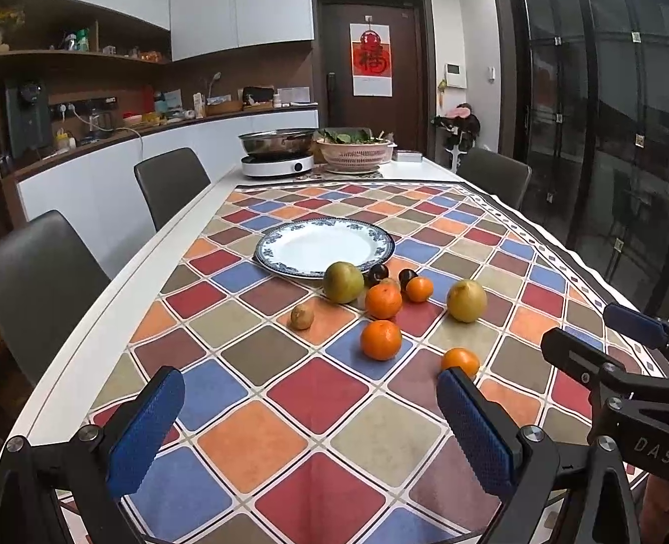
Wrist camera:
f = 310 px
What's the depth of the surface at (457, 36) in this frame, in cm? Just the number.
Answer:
184.2
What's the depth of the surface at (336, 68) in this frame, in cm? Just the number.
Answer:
212.3
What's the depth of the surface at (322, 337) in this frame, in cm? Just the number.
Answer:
32.0
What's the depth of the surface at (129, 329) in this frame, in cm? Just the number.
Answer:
32.1
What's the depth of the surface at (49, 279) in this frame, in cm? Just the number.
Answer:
53.3
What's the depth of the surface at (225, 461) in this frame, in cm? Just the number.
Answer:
19.2
